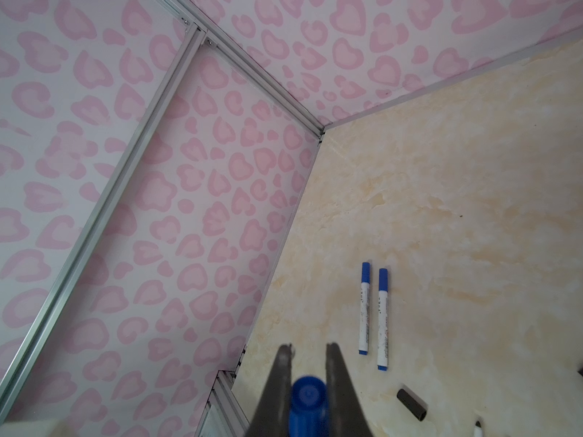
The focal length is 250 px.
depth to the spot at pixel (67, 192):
0.51 m
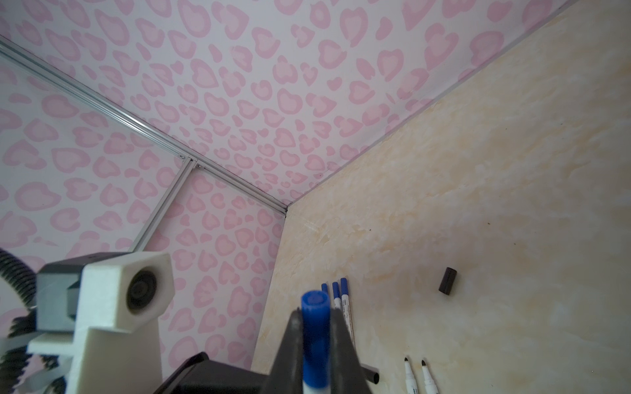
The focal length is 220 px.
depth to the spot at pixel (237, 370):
0.13 m
